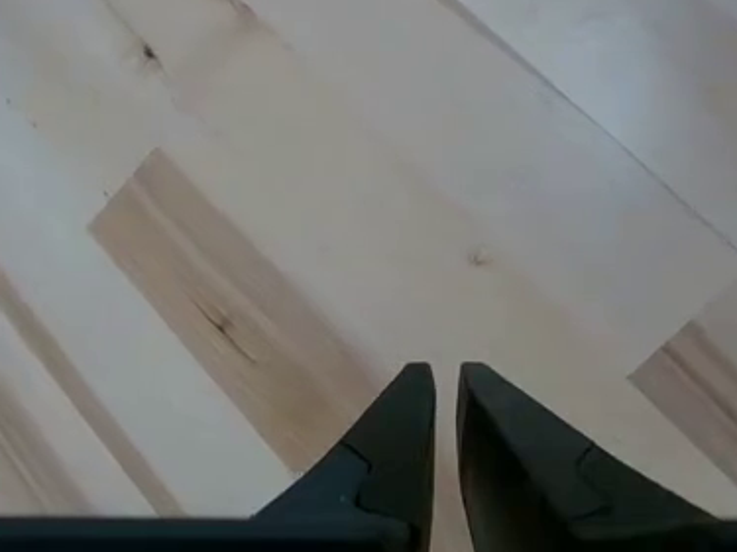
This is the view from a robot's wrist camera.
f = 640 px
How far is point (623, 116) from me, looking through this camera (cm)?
17.2 cm
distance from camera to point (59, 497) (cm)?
21.7 cm
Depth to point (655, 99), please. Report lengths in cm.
17.0 cm
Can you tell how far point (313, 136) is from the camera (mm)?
196 mm
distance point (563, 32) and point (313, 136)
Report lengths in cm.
7.8 cm
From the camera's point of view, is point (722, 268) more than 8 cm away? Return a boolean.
true
